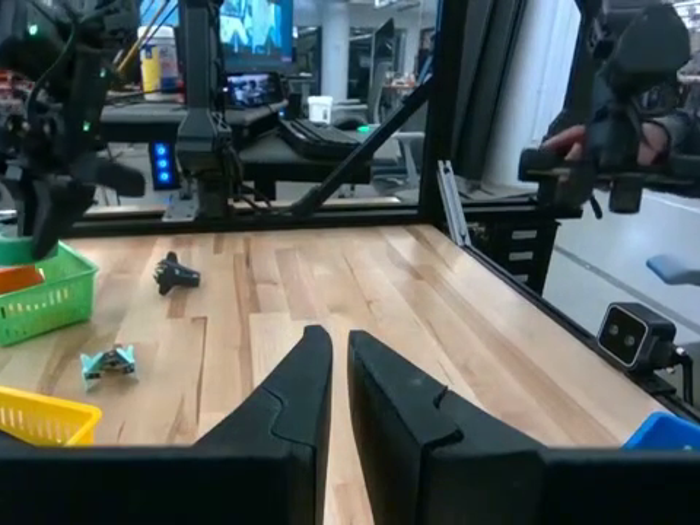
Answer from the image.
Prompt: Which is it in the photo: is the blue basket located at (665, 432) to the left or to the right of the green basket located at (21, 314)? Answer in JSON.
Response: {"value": "right"}

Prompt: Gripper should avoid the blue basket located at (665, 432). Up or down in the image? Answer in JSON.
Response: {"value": "up"}

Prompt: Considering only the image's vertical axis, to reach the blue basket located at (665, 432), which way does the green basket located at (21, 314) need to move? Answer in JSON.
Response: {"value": "down"}

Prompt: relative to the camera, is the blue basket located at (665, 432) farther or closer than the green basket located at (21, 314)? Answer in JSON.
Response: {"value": "closer"}

